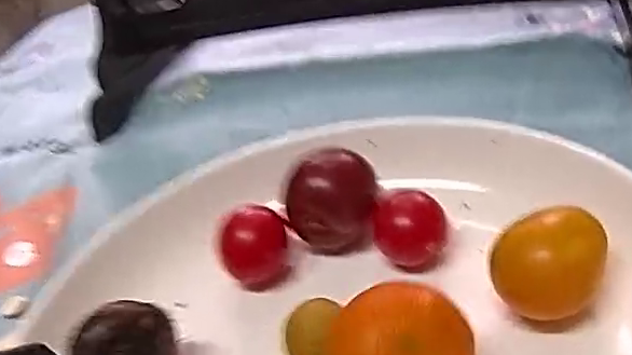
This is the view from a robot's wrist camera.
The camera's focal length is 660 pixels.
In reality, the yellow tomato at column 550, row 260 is 0.04 m wide.
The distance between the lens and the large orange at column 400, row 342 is 0.20 m.
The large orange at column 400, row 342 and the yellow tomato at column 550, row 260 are 0.06 m apart.
